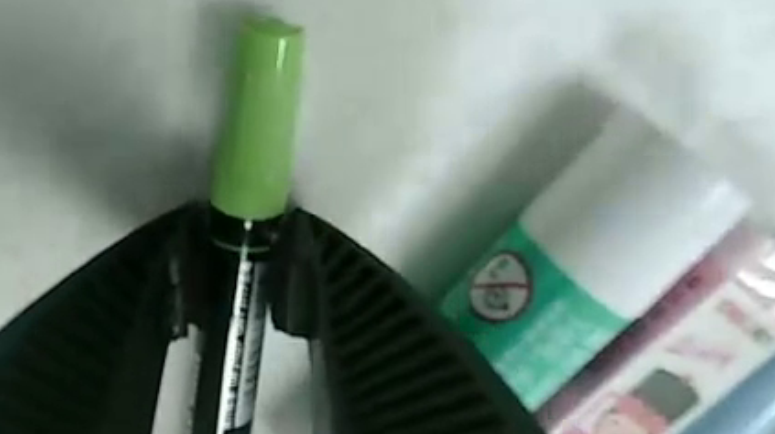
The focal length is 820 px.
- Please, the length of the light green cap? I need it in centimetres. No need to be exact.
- 3 centimetres
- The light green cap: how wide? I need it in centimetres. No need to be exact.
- 1 centimetre
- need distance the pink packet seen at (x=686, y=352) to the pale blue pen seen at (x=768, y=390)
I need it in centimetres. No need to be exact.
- 2 centimetres
